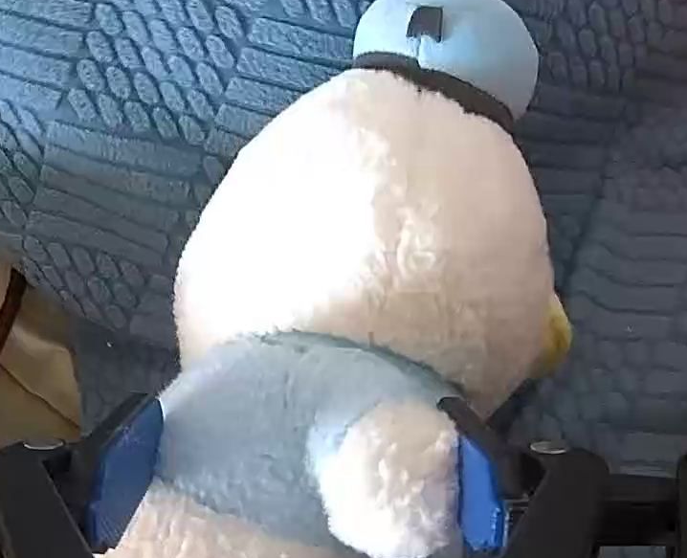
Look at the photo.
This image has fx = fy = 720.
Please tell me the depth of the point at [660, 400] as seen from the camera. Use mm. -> 245 mm
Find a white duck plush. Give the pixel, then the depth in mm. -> [376, 256], 163 mm
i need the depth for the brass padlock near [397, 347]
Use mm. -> not visible
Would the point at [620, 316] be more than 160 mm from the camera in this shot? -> yes
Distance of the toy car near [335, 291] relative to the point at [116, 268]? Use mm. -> not in this picture
